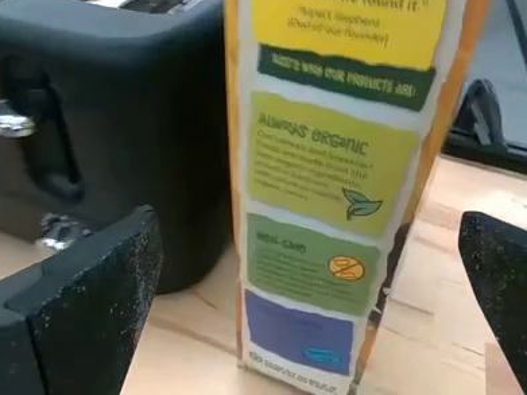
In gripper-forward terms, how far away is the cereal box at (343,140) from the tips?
2.5cm
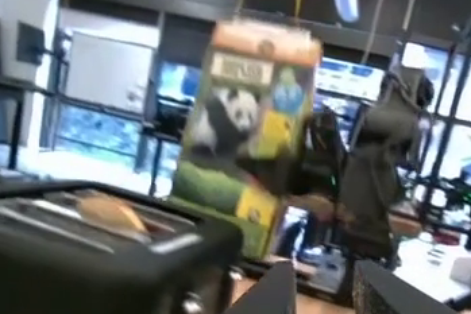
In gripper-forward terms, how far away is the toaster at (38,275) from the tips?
16.0cm
